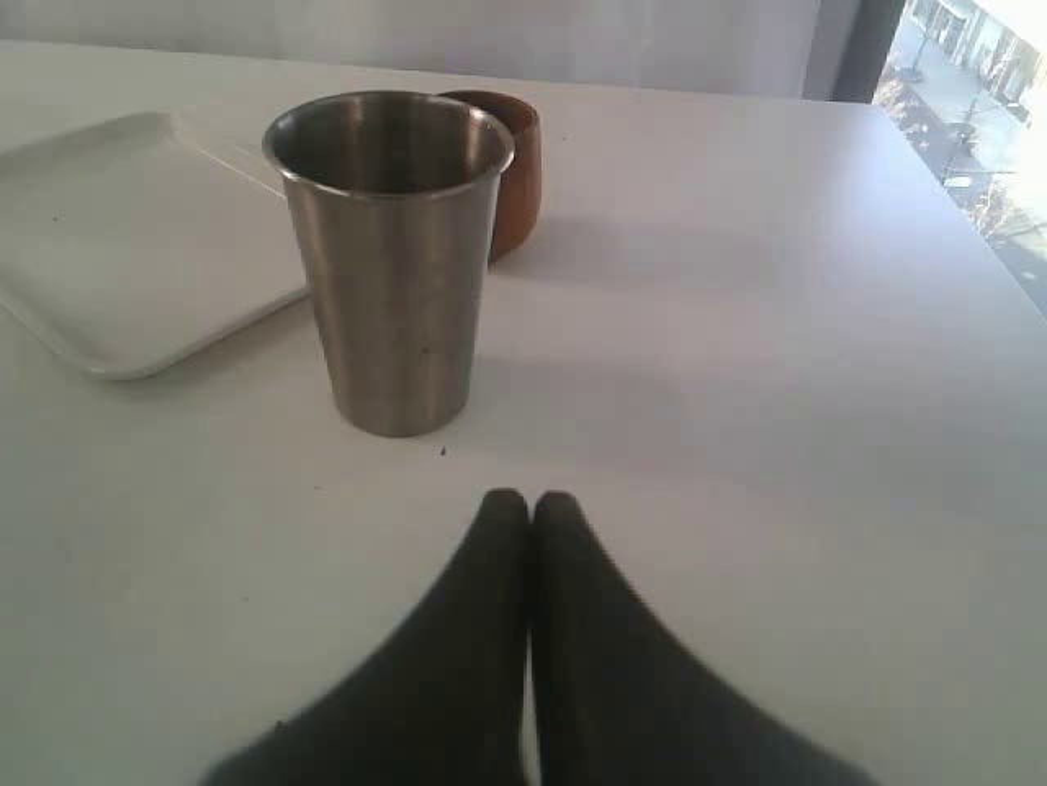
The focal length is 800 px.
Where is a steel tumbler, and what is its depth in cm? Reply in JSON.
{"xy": [393, 261], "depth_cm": 27.5}
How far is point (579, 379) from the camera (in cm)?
38.5
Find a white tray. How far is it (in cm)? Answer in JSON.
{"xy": [113, 230], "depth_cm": 47.1}
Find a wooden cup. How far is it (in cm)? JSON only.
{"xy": [522, 184], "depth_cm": 43.7}
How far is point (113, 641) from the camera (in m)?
0.27
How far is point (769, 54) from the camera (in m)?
0.71
